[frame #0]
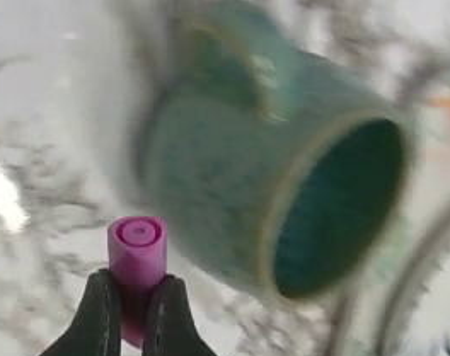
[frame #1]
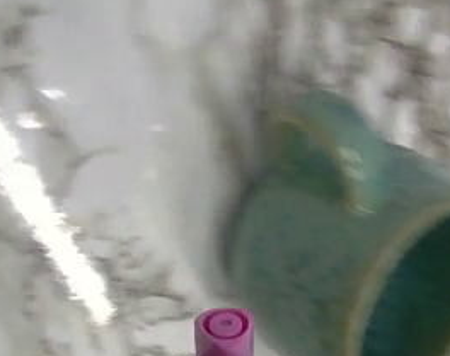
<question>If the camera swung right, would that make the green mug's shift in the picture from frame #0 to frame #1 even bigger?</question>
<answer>no</answer>
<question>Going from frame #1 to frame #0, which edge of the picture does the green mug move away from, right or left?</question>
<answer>right</answer>
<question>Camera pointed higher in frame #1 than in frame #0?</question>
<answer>yes</answer>
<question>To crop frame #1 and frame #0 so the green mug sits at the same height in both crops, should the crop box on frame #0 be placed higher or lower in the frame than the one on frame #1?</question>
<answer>higher</answer>
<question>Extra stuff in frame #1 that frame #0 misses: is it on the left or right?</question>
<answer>left</answer>
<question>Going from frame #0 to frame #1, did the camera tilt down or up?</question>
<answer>up</answer>
